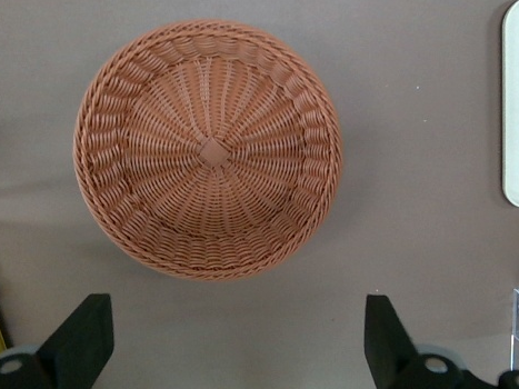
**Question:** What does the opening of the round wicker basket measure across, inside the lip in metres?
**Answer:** 0.27

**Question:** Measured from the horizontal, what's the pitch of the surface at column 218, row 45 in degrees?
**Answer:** 60

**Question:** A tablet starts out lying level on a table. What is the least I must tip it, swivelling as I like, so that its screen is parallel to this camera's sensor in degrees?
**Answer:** 18

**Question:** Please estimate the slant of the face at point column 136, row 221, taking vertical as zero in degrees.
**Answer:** 32

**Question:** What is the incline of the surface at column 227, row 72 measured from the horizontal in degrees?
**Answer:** 1

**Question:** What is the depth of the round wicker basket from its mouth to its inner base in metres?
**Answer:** 0.05

